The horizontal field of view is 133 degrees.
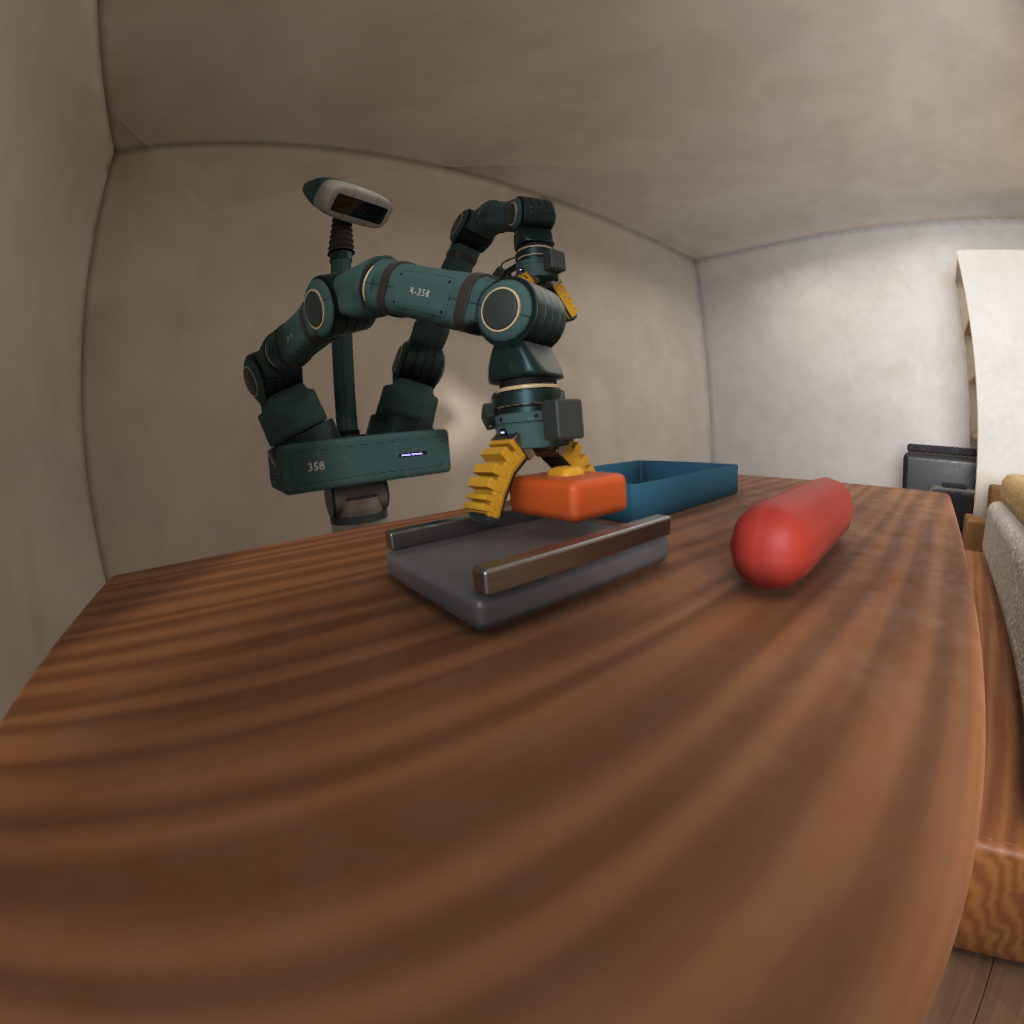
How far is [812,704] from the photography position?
150mm

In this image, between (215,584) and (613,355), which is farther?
(613,355)

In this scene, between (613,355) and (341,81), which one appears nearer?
(341,81)

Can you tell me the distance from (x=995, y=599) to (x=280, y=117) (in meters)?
3.643

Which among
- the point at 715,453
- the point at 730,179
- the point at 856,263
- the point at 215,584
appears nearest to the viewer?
the point at 215,584

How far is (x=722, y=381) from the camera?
12.382ft

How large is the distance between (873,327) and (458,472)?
3.433 m

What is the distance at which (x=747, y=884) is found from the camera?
78mm

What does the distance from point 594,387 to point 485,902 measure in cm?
309.0

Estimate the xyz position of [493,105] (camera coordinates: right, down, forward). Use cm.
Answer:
(-9.0, -198.4, 150.8)

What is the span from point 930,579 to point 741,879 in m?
0.318

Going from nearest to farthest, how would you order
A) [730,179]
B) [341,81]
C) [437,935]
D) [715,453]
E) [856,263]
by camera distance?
[437,935] < [341,81] < [730,179] < [856,263] < [715,453]

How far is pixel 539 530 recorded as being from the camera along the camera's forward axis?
16.42 inches

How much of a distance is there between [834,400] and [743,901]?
401.3 cm

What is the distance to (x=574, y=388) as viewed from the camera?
9.344ft

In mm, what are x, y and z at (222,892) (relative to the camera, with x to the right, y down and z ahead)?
(-86, 114, 76)

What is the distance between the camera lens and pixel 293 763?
0.143 meters

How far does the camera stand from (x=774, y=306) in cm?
315.9

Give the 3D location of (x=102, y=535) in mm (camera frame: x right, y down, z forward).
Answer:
(-1779, 102, 1332)

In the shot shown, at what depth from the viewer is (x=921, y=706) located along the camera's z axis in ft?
0.400

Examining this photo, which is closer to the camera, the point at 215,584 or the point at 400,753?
the point at 400,753

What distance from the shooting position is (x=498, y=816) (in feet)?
0.396

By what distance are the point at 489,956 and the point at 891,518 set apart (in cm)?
62.4
